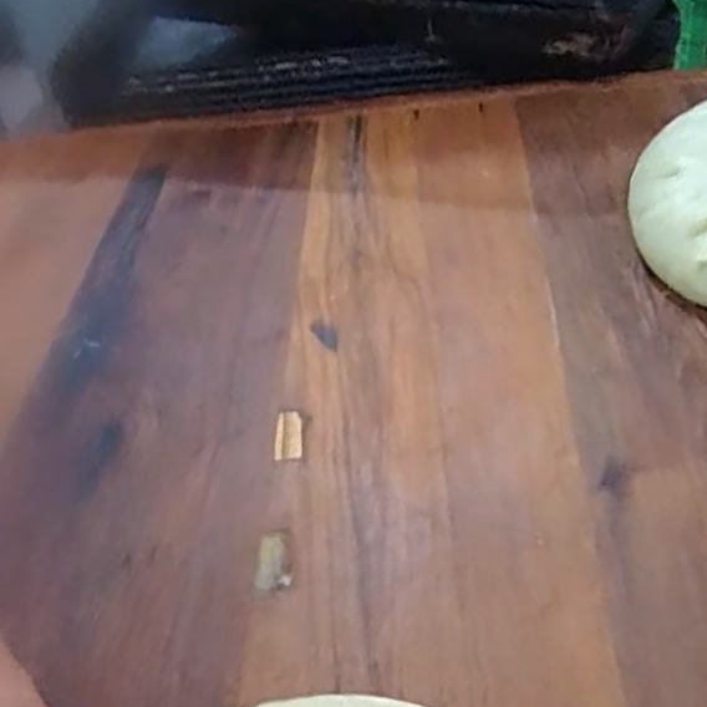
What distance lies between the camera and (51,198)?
75.1cm

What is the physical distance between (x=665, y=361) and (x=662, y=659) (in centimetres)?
18.7

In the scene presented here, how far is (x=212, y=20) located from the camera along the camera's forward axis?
908 millimetres

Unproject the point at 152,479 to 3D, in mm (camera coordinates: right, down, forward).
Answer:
(-109, 70, 490)

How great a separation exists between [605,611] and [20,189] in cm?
61.0

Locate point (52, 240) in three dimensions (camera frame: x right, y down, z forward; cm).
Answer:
(-23.5, -8.9, 71.1)

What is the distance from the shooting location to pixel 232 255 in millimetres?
651

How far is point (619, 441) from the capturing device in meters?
0.450

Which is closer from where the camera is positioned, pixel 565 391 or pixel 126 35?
pixel 565 391

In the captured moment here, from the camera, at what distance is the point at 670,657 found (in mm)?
362

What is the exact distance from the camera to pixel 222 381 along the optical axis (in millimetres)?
541

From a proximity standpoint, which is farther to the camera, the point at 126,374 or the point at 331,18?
the point at 331,18

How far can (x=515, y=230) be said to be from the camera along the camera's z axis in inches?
23.96

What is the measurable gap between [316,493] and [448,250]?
222 millimetres

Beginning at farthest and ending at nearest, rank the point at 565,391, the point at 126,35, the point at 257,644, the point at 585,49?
the point at 126,35 > the point at 585,49 > the point at 565,391 > the point at 257,644

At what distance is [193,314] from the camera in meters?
0.603

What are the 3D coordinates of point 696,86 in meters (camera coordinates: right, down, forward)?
(0.296, -0.231, 0.716)

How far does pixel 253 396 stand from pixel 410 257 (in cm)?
15.6

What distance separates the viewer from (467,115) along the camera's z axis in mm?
755

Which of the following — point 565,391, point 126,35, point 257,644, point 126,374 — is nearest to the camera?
point 257,644

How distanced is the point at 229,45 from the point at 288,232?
1.144 ft

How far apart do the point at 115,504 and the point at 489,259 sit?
0.289 m

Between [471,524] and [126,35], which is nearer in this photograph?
[471,524]
